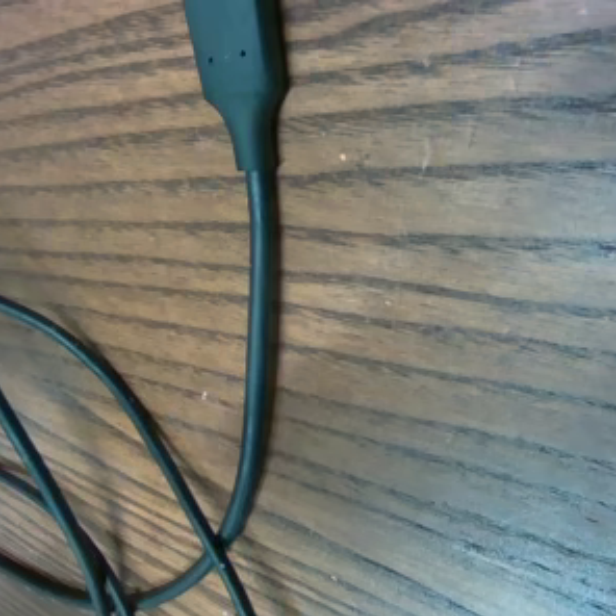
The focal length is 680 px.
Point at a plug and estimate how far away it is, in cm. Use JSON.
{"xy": [257, 82], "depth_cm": 10.7}
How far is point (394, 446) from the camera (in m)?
0.120
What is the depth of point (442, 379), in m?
0.111
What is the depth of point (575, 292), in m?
0.096
